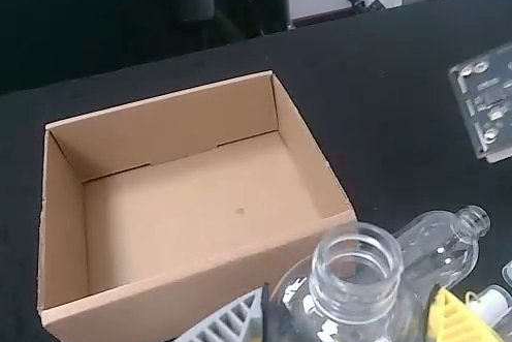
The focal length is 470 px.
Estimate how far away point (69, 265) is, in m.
0.27
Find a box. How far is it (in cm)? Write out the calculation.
Location: (208, 302)
Edges: (39, 256), (322, 154)
Span in pixels = √((322 − 39)² + (256 − 154)²) = 301 px
Actual span ≈ 16.6 cm
Depth = focal length × actual span ÷ span in pixels = 470 × 16.6 ÷ 301 = 25.9 cm
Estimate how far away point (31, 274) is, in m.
0.31
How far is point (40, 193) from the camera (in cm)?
35.8
